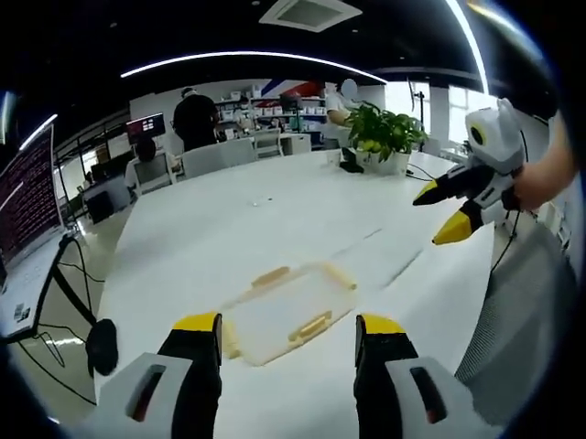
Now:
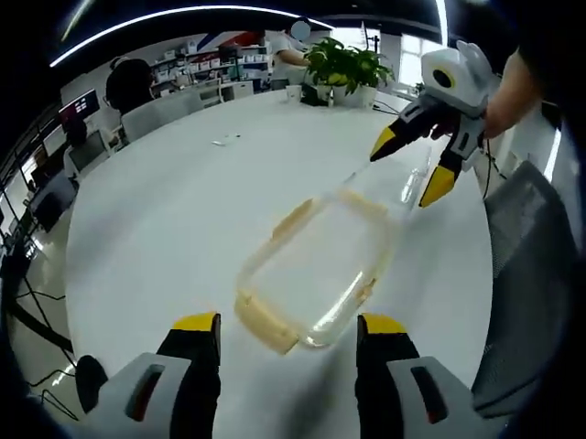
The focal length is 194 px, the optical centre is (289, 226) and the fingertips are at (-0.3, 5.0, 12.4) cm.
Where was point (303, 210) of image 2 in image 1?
[280, 274]
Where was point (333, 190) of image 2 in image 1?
[317, 261]
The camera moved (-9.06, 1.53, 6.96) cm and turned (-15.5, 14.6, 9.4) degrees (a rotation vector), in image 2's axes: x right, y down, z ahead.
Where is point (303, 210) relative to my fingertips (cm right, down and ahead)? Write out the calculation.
In image 1: (280, 274)
Lens distortion: small
Corrected for the turn = (280, 274) rotated by (15.5, -14.6, -9.4) degrees = (234, 226)
Parallax in x = 234 - 303 = -69 px
Pixels from centre = 234 - 289 = -55 px
Depth = (focal length × move right - pixels from centre × move ahead) / parallax = (194 × (-9.06) - (-55) × 6.96) / (-69) = (-1757.64 - (-382.8)) / (-69) = -1374.84 / (-69) = 19.9 cm
Right of the camera = (x - centre x) × depth / focal length = (303 - 289) × 19.9 / 194 = 1.4 cm
Down from the camera = (y - centre y) × depth / focal length = (210 - 226) × 19.9 / 194 = -1.6 cm
From the fingertips = (right, down, depth) - fingertips = (1.4, -1.6, 19.9) - (-0.3, 5.0, 12.4) = (1.7, -6.6, 7.5) cm
Between the fingers? no
